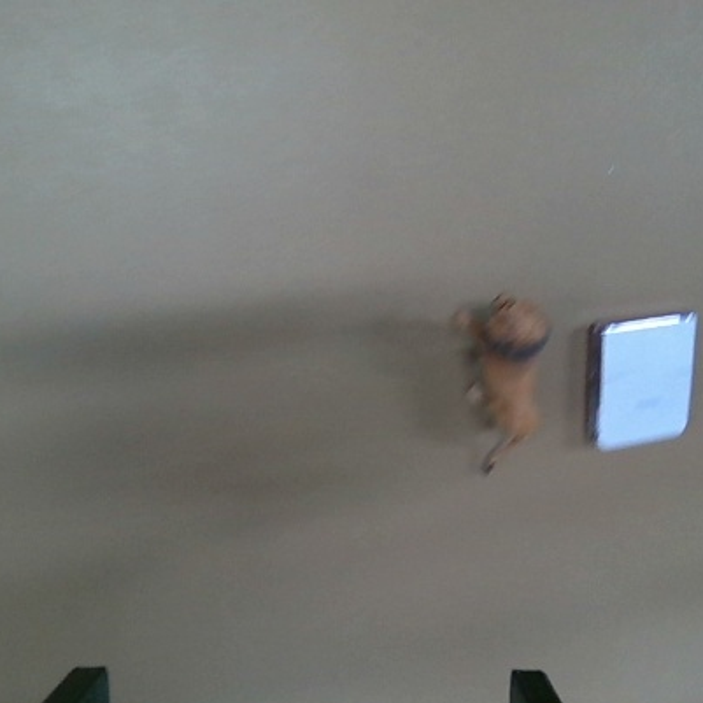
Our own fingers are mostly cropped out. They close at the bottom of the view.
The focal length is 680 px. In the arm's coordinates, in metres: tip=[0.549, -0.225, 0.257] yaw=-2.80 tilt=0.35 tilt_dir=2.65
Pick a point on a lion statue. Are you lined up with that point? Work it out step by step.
Lion statue: pixel (505, 372)
Spot straight below the gripper: (228, 387)
Gap right in the image: about 0.161 m
Gap up in the image: about 0.005 m
Image right, in the arm's axes = (cos(yaw), sin(yaw)) = (cos(-2.80), sin(-2.80)) = (-0.942, -0.335)
Image up, in the arm's axes = (-sin(yaw), cos(yaw)) = (0.335, -0.942)
Move = gap right * image right + gap up * image up = 0.161 * (-0.942, -0.335) + 0.005 * (0.335, -0.942) = (-0.150, -0.059) m
Goal = tip + move = (0.549, -0.225) + (-0.150, -0.059) = (0.399, -0.284) m
Distance to move = sqrt((-0.150)^2 + (-0.059)^2) = 0.161 m
Lined up (within 0.02 m)? 0.161 >= 0.02, so no
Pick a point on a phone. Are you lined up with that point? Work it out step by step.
Phone: pixel (642, 379)
Spot straight below the gripper: (228, 387)
Gap right in the image: about 0.277 m
Gap up in the image: about -0.016 m
Image right, in the arm's axes = (cos(yaw), sin(yaw)) = (cos(-2.80), sin(-2.80)) = (-0.942, -0.335)
Image up, in the arm's axes = (-sin(yaw), cos(yaw)) = (0.335, -0.942)
Move = gap right * image right + gap up * image up = 0.277 * (-0.942, -0.335) + (-0.016) * (0.335, -0.942) = (-0.266, -0.078) m
Goal = tip + move = (0.549, -0.225) + (-0.266, -0.078) = (0.283, -0.303) m
Distance to move = sqrt((-0.266)^2 + (-0.078)^2) = 0.277 m
Lined up (within 0.02 m)? 0.277 >= 0.02, so no
